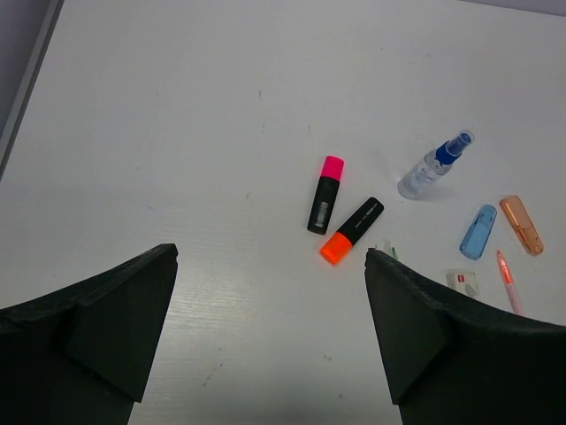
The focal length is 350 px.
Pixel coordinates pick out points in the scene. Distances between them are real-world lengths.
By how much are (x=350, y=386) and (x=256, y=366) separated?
0.343 ft

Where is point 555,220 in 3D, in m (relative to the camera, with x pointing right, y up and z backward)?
(0.387, -0.006, -0.487)

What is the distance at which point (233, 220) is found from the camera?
1.381 feet

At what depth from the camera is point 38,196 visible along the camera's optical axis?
39.9 centimetres

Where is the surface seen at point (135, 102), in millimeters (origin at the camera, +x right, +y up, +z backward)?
(-196, 151, -459)

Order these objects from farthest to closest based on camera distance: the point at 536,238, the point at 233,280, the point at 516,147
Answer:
the point at 516,147, the point at 536,238, the point at 233,280

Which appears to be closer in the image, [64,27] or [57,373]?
[57,373]

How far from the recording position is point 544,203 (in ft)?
1.622

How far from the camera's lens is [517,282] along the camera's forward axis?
44.6cm

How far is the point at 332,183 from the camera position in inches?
17.28

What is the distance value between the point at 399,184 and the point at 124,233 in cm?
35.0

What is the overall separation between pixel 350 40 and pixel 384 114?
0.144 metres

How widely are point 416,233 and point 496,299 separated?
0.127m

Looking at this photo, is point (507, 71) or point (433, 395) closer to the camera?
point (433, 395)

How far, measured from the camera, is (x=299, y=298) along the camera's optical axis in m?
0.400

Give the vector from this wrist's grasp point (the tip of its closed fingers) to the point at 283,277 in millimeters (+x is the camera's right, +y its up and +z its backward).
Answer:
(7, -55, -256)

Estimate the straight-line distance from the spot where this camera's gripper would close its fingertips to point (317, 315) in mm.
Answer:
269

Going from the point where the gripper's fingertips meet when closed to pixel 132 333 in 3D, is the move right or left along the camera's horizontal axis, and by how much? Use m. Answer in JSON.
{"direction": "left", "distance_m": 0.041}

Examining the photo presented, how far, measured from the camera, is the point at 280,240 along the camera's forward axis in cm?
42.0

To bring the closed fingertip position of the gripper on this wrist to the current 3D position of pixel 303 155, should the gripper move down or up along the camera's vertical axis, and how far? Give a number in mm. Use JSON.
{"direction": "up", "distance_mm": 97}

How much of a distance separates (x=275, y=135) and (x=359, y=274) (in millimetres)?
213

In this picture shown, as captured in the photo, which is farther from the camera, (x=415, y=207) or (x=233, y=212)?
(x=415, y=207)

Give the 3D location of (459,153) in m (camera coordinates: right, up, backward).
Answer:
(0.188, 0.066, -0.367)

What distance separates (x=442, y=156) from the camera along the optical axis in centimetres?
37.7

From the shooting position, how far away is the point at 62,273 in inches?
14.71

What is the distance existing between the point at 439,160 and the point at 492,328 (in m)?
0.357

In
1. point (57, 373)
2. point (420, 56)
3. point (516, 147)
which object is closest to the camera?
point (57, 373)
